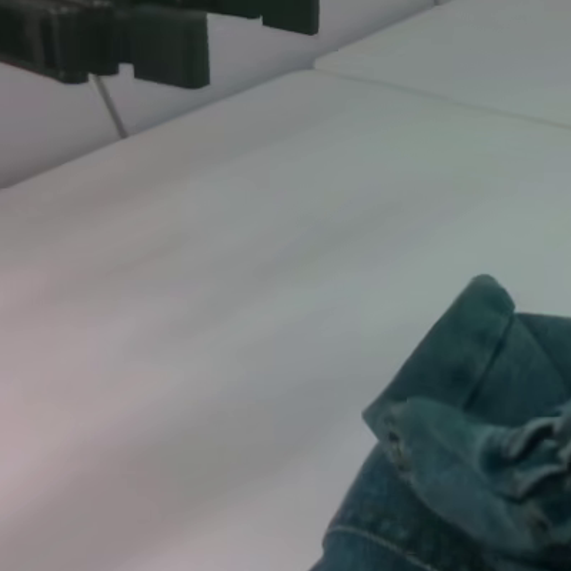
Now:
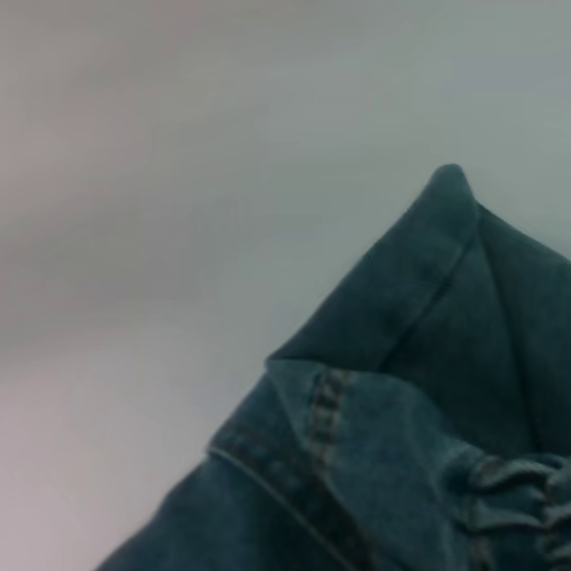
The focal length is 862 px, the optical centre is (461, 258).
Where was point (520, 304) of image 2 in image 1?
[568, 364]
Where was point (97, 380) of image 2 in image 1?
[215, 535]
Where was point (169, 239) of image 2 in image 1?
[256, 416]
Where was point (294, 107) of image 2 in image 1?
[342, 297]
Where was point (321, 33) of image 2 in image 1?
[353, 242]
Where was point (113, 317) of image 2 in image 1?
[220, 485]
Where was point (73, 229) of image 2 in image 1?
[173, 429]
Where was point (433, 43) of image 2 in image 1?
[447, 226]
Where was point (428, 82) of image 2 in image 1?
[451, 252]
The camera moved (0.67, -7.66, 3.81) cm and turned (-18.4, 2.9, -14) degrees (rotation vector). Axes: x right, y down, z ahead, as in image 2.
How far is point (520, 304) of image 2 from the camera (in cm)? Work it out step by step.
Same point in image 1: (568, 364)
Lens distortion: small
Without the rotation = (568, 364) rotated by (18.4, -2.9, 14) degrees = (530, 105)
Disparity in y = 105 - 304 = -199 px
Pixels from centre = 105 - 258 = -153 px
Depth = (focal length * move down - pixels from centre * move ahead) / disparity = (862 * (-7.66) - (-153) * 3.81) / (-199) = (-6602.92 - (-582.93)) / (-199) = -6019.99 / (-199) = 30.3 cm
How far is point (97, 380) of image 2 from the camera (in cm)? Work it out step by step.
Same point in image 1: (215, 535)
Lens distortion: small
Without the rotation = (215, 535) rotated by (18.4, -2.9, 14) degrees = (152, 183)
Disparity in y = 183 - 380 = -197 px
Pixels from centre = 183 - 258 = -75 px
Depth = (focal length * move down - pixels from centre * move ahead) / disparity = (862 * (-7.66) - (-75) * 3.81) / (-197) = (-6602.92 - (-285.75)) / (-197) = -6317.17 / (-197) = 32.1 cm
